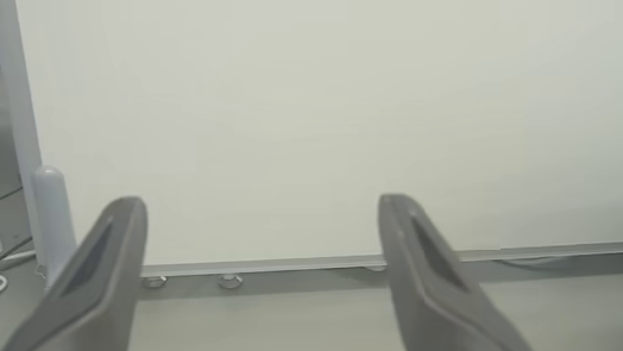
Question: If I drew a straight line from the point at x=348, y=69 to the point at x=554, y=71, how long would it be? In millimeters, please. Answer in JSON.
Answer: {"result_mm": 278}

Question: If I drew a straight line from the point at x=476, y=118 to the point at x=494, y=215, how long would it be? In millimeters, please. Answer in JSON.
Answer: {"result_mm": 170}

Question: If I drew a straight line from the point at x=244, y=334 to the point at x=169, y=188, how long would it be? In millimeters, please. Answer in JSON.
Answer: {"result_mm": 239}

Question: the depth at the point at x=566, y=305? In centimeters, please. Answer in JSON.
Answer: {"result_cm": 92.6}

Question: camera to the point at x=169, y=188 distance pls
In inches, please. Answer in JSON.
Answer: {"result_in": 30.3}

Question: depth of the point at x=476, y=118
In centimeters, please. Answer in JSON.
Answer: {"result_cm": 79.4}

